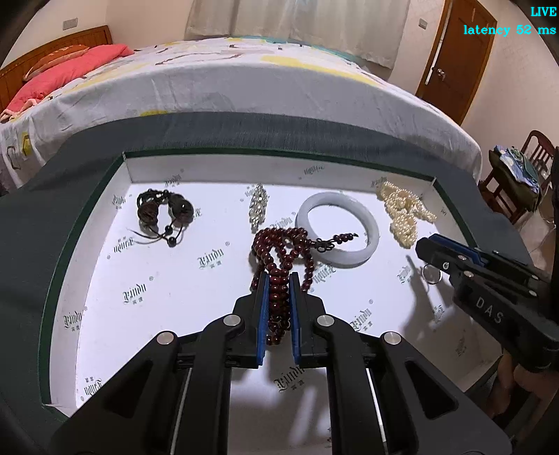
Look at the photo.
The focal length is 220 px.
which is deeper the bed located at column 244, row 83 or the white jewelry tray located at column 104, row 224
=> the bed
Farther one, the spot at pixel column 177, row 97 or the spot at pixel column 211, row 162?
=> the spot at pixel column 177, row 97
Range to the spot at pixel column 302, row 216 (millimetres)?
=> approx. 165 mm
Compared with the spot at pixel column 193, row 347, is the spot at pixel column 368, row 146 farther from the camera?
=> yes
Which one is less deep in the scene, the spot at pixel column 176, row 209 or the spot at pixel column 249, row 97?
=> the spot at pixel column 176, row 209
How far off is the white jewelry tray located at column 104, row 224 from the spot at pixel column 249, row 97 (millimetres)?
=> approx. 308 mm
